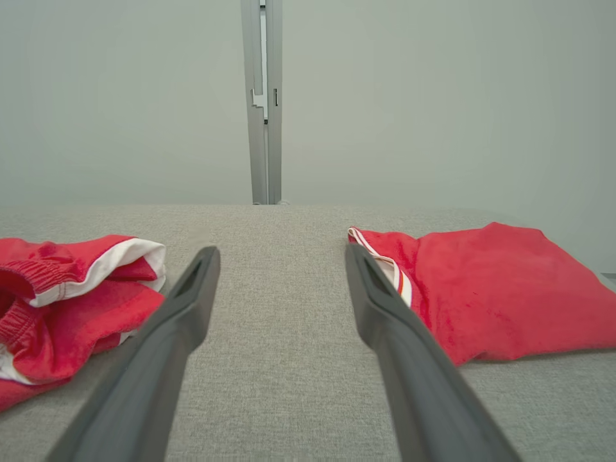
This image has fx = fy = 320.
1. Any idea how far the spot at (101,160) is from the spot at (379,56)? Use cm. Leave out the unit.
68.1
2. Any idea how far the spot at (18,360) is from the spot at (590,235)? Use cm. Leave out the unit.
111.4
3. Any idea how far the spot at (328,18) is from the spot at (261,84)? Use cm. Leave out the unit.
17.8
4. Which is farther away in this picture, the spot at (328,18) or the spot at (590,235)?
spot at (590,235)
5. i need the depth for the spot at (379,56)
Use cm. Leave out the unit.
64.5
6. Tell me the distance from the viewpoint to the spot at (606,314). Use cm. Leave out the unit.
27.4
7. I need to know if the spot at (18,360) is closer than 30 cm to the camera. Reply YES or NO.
YES
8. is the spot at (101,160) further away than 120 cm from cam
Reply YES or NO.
NO
